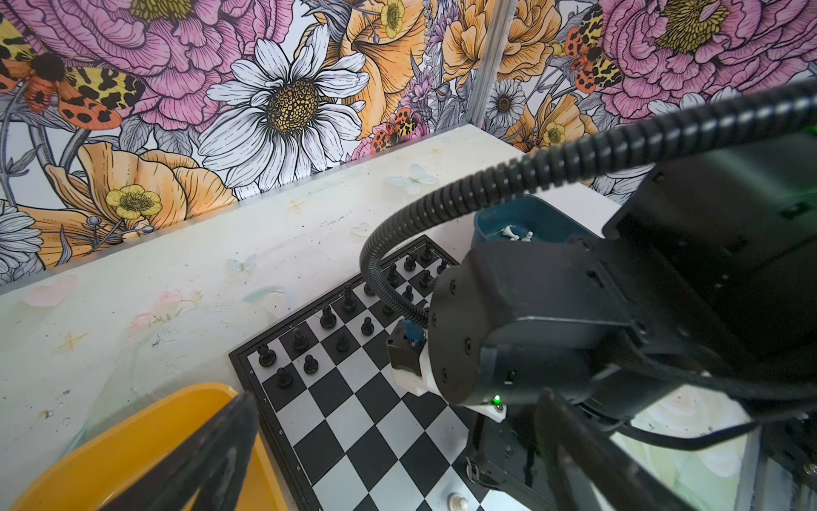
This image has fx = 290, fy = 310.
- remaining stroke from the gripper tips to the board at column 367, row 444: 0.11 metres
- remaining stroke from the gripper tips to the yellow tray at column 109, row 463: 0.08 metres
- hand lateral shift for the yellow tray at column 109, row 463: left by 0.24 metres
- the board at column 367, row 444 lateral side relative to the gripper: left
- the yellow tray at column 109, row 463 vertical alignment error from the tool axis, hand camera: down by 0.17 metres
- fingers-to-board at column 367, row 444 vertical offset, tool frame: down by 0.20 metres
